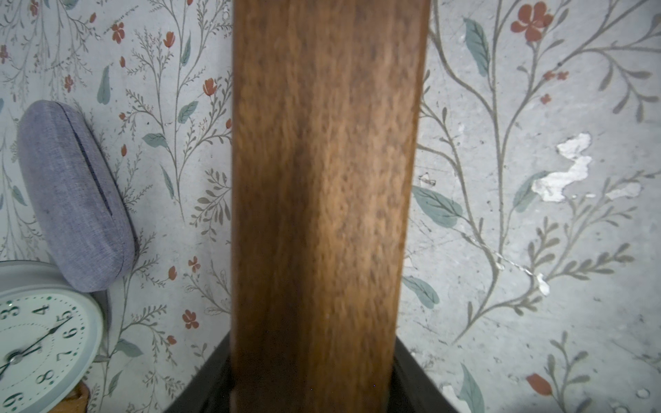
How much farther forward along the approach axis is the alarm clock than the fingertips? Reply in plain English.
Estimated 0.06m.

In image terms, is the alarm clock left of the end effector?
Yes.

